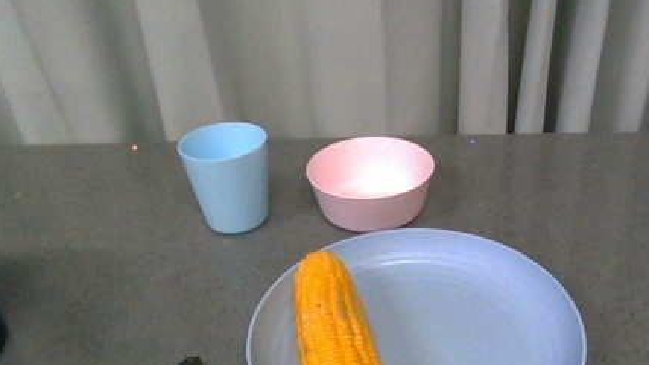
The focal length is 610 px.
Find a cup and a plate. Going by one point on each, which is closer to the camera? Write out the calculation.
Cup: pixel (212, 166), depth ≈ 49.4 cm
Plate: pixel (478, 330), depth ≈ 42.8 cm
Comparison: 42.8 < 49.4
Closer to the camera: plate
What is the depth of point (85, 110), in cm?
68.6
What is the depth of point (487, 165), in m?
0.647
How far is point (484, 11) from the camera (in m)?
0.627
